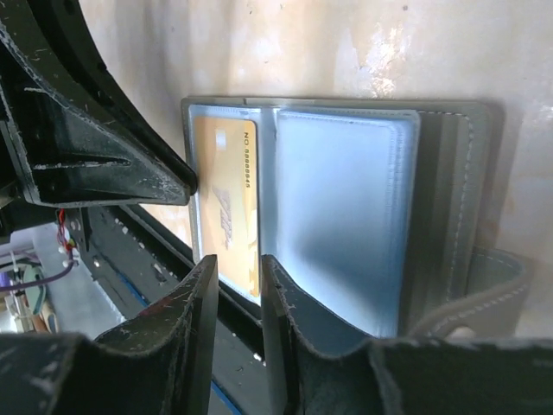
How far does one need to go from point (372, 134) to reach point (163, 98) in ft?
0.524

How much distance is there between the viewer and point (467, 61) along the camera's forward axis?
0.106 metres

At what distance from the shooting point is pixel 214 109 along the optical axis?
17.8 centimetres

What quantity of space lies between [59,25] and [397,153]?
169 mm

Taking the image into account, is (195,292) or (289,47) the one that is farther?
(289,47)

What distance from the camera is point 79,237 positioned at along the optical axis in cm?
42.7

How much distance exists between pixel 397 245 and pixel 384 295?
18 mm

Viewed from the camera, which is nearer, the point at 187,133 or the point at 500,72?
the point at 500,72

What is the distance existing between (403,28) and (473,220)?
6.1 cm

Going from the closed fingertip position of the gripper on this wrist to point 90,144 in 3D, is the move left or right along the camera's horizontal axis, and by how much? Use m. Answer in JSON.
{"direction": "left", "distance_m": 0.082}

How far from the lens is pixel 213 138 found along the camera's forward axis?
18.3cm

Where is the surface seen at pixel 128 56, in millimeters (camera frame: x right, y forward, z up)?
(-102, 250, 104)

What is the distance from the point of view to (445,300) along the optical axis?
0.410 ft

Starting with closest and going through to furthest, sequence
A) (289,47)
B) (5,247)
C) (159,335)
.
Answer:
(159,335), (289,47), (5,247)

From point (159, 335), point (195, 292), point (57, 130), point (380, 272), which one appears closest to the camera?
point (159, 335)

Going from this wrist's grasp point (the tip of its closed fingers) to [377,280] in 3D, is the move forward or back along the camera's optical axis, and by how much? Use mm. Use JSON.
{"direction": "back", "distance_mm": 25}

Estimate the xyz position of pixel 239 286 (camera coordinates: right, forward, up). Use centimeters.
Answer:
(-2.0, 19.6, -4.2)

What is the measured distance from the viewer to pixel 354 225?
12.5 cm

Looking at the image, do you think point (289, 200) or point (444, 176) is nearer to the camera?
point (444, 176)

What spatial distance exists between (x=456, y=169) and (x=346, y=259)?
0.147 feet

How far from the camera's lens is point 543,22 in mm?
93

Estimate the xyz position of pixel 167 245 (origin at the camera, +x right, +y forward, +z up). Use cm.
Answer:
(-8.8, 29.3, -3.1)

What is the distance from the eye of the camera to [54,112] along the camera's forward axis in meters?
0.180

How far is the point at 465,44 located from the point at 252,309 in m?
0.175

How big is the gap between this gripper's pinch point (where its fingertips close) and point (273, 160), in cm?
4.4

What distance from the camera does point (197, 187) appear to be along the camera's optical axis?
0.205 metres

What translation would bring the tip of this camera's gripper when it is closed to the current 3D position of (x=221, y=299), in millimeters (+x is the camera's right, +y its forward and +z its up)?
(-22, 99, -40)
